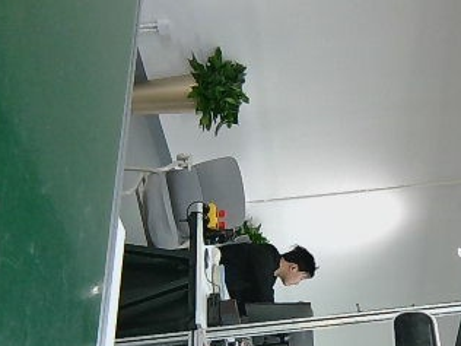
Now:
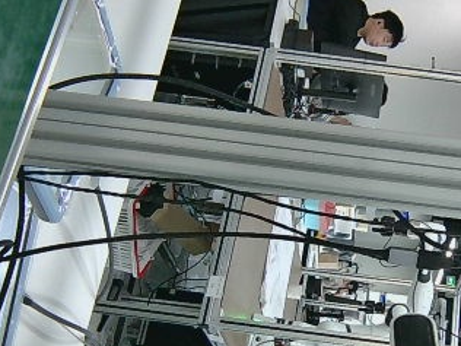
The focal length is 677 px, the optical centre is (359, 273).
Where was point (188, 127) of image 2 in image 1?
out of view
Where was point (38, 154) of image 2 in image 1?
out of view
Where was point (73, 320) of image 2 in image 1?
out of view
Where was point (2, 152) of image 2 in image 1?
out of view
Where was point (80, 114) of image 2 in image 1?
out of view
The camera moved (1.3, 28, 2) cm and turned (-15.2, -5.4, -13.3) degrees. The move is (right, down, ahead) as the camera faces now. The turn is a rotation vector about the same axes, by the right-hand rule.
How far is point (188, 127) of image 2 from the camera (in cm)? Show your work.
Match in image 1: out of view, so can't triangulate
Estimated depth ≈ 56.7 cm
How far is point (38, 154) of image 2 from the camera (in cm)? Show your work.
Match in image 1: out of view, so can't triangulate
Estimated depth ≈ 56.5 cm
